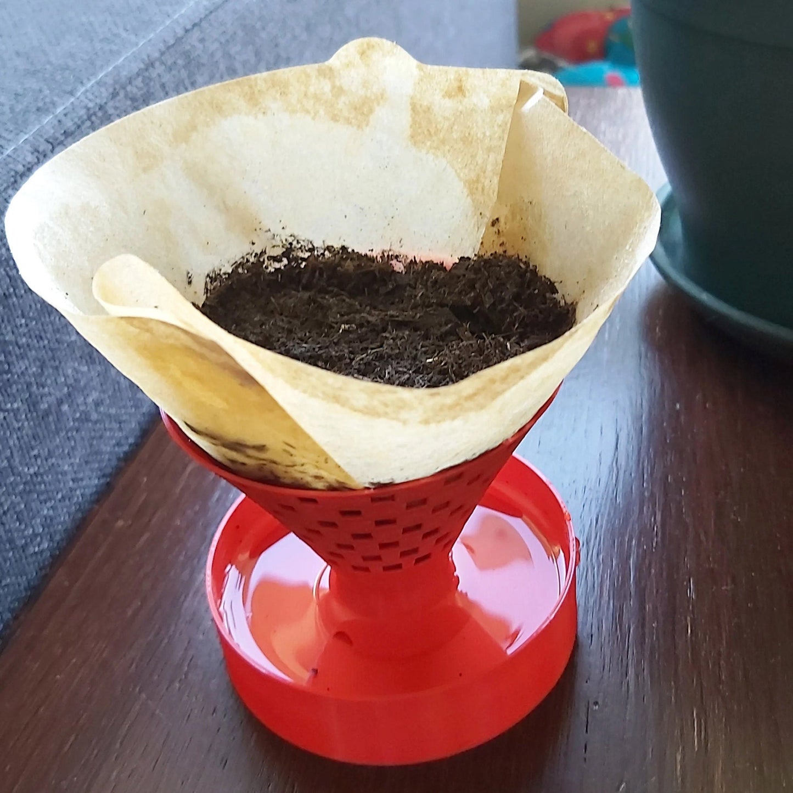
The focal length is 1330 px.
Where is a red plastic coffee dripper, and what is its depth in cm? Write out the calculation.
Pixel: (394, 607)
Edge pixels: (217, 619), (572, 591)
Span in pixels = √((572 - 217)² + (619 - 591)²) = 356 px
Actual span ≈ 8.6 cm
Distance = focal length × actual span / span in pixels = 1330 × 8.6 / 356 = 32.1 cm
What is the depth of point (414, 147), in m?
0.337
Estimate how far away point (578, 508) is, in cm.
36.9
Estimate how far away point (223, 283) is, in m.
0.335
